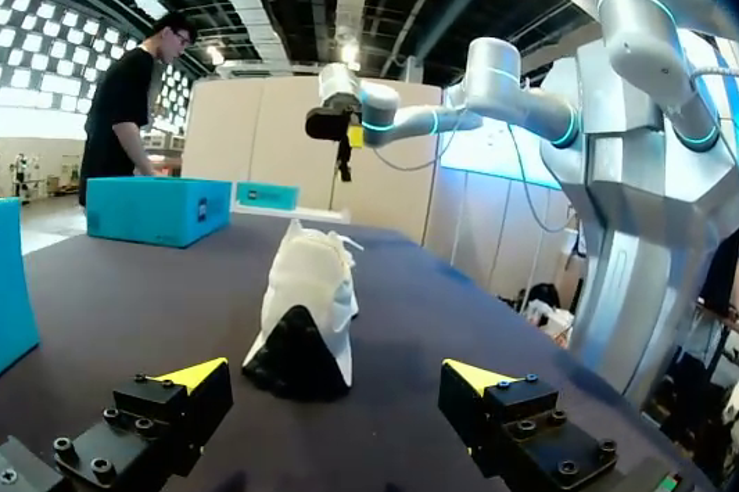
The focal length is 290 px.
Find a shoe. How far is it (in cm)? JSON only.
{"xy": [298, 358], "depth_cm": 20.0}
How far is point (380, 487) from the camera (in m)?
0.134
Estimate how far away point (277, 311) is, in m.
0.202
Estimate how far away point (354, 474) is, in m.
0.143
